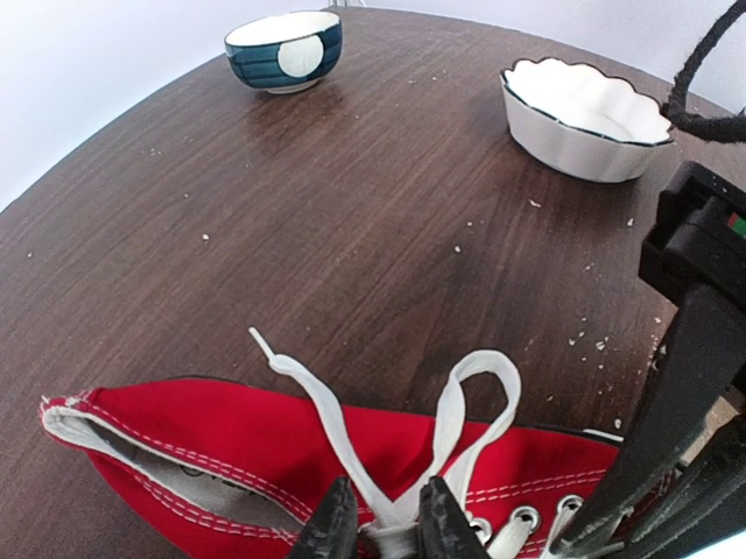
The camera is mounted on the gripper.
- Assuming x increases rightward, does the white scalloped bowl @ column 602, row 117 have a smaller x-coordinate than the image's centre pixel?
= no
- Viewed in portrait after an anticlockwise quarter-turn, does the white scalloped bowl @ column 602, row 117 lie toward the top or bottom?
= top
